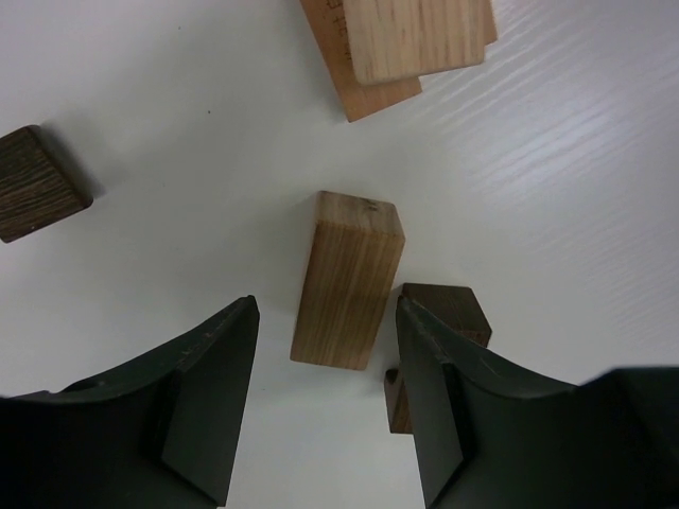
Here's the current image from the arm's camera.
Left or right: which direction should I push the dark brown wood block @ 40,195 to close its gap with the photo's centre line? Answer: Right
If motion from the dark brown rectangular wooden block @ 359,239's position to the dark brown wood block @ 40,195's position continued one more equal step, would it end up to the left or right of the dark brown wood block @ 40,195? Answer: Left
